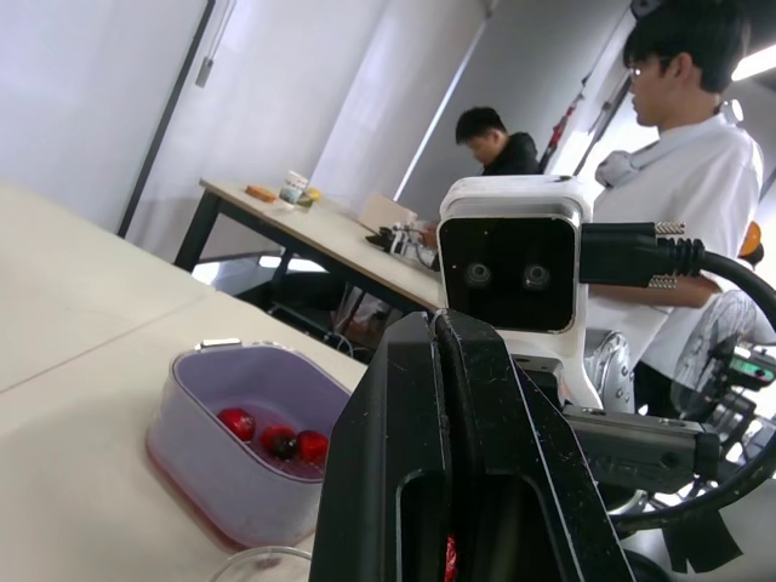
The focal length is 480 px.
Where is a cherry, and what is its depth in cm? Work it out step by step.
Position in the image: (235, 418)
Endpoints: (226, 409), (252, 435)
Apparent size = √((252 − 226)² + (435 − 409)²) = 37 px
True size ≈ 2.9 cm
Depth = focal length × true size ÷ apparent size = 480 × 2.9 ÷ 37 = 37.6 cm
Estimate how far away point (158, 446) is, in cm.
31.6
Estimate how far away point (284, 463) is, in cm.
37.0
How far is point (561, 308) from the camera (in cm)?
15.1
